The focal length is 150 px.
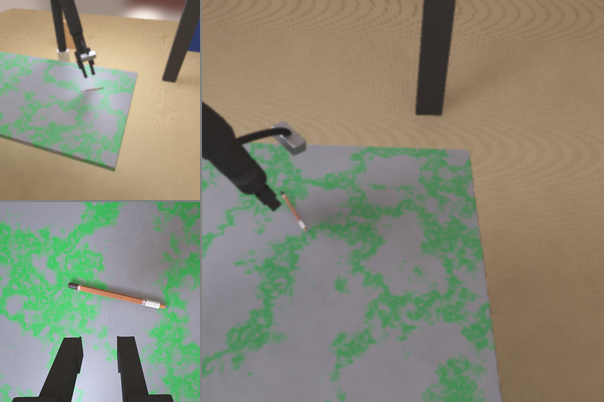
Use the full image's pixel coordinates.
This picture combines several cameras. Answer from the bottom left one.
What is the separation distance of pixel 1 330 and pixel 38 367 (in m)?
0.076

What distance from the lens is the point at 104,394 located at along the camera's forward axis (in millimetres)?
203

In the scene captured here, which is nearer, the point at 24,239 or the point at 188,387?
the point at 188,387

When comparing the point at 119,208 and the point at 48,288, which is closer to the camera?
the point at 119,208

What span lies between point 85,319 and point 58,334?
46 mm

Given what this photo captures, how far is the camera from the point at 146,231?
0.176 metres

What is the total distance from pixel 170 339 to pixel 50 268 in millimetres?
184

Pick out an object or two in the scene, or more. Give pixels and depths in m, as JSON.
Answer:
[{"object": "pencil", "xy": [116, 295], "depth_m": 0.182}]

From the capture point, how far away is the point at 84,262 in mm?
193

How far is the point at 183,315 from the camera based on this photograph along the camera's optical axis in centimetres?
17.6

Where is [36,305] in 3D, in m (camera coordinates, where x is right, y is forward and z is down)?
(-0.088, 0.210, 0.004)

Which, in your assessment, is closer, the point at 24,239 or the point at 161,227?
the point at 161,227

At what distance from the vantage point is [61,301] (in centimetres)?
20.3

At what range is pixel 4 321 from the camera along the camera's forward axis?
0.725ft

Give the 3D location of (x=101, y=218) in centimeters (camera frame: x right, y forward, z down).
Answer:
(0.2, 18.5, -10.6)

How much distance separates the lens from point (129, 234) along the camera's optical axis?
0.180m

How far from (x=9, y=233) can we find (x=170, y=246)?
0.704 feet

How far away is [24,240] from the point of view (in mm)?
206
